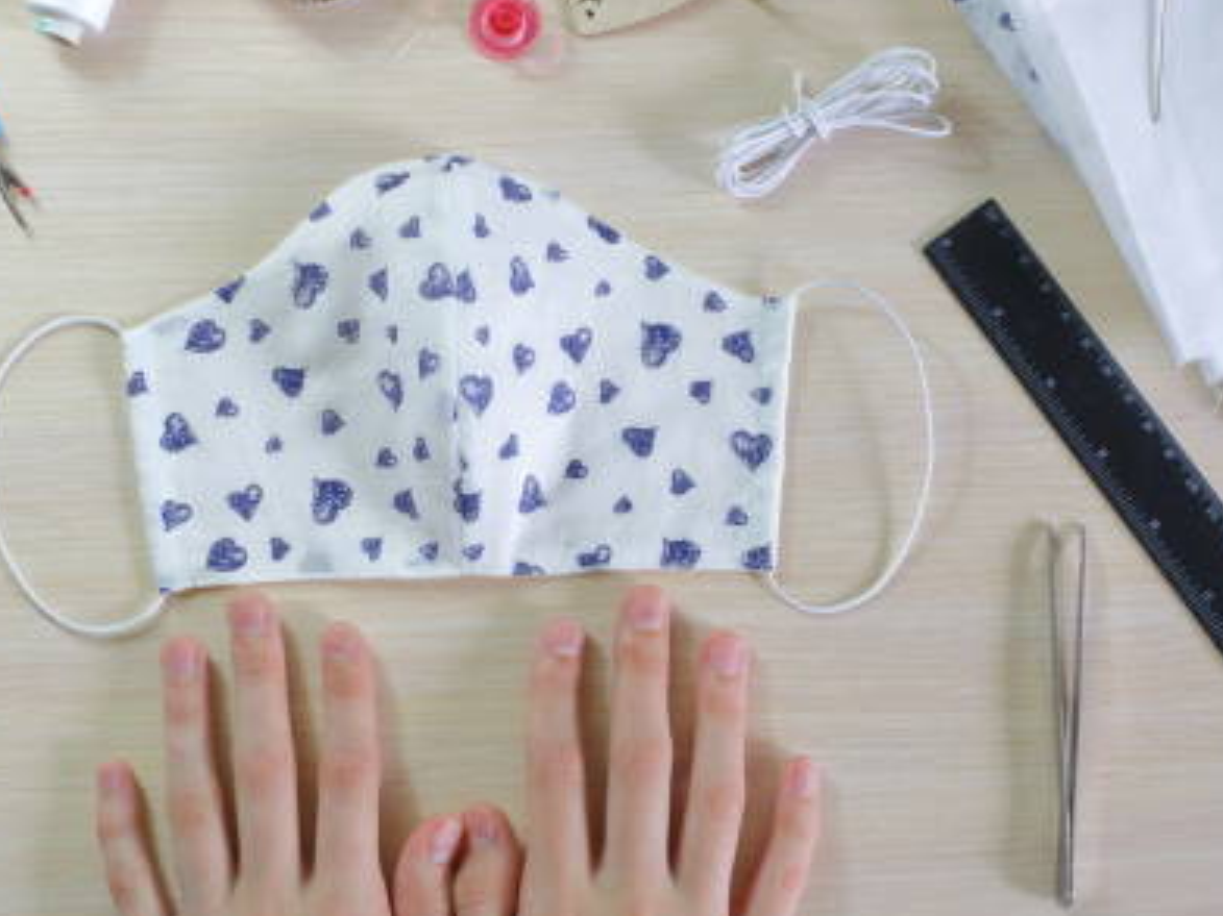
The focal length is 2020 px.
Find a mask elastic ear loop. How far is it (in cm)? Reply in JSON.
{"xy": [924, 476], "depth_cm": 59.9}
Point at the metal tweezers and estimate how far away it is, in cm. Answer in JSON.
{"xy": [1068, 686], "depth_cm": 59.2}
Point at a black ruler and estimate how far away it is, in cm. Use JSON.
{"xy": [1121, 439], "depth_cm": 59.8}
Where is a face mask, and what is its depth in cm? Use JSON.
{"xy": [455, 401], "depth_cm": 56.6}
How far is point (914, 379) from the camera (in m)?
0.601
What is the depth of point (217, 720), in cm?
60.4
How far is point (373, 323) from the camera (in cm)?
57.8
